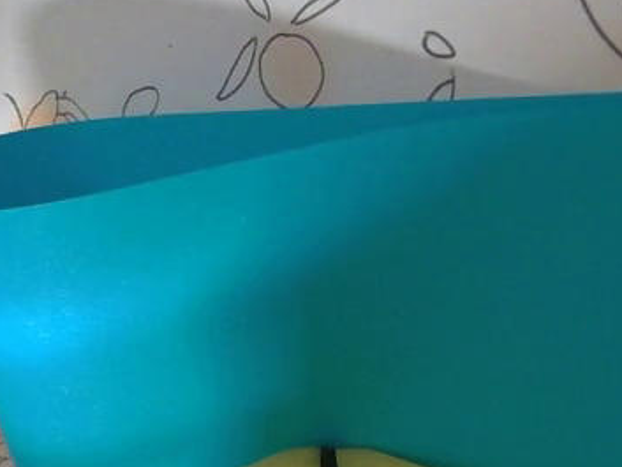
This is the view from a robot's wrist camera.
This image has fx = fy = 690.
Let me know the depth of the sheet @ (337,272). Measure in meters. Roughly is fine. approximately 0.08 meters
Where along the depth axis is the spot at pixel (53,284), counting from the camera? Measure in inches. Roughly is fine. approximately 3 inches
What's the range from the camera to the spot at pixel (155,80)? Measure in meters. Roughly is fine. approximately 0.09 meters
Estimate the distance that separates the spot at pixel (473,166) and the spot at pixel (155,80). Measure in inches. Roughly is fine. approximately 2 inches
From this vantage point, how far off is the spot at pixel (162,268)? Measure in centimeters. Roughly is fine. approximately 8 centimeters
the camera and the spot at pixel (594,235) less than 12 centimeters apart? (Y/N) Y
